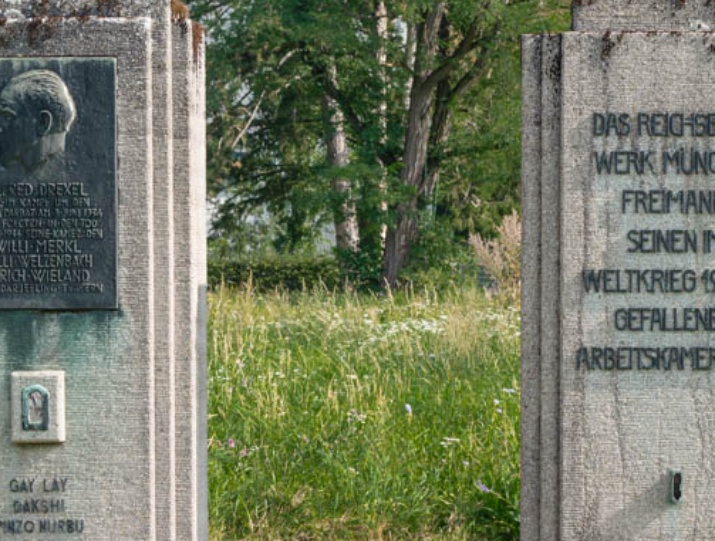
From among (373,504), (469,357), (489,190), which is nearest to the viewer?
(373,504)

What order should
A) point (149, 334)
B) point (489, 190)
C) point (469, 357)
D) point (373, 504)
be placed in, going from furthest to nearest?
1. point (489, 190)
2. point (469, 357)
3. point (373, 504)
4. point (149, 334)

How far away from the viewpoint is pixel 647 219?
4.77 m

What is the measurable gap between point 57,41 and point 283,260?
29073mm

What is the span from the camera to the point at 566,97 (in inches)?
188

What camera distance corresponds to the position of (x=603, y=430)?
4.74m

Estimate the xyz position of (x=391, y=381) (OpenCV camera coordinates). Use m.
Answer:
(0.24, 0.79, 10.06)

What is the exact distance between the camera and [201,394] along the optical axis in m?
4.90

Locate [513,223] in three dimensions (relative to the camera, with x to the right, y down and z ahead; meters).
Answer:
(1.98, -0.59, 17.90)

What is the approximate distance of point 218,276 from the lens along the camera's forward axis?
29878mm

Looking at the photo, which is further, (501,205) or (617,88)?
(501,205)

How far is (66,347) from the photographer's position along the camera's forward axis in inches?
186

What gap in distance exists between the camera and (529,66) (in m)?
4.79

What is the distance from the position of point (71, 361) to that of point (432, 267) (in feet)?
72.7

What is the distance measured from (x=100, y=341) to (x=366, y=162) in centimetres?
2319

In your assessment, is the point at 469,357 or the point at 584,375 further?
the point at 469,357

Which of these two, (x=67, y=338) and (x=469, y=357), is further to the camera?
(x=469, y=357)

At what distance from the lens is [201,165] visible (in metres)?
4.81

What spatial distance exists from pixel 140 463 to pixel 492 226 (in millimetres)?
29725

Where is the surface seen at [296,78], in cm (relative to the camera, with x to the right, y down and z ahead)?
(-122, -385, 2871)

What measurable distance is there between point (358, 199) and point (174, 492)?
75.6 ft

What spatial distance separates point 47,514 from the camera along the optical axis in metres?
4.73

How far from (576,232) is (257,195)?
29.1 meters
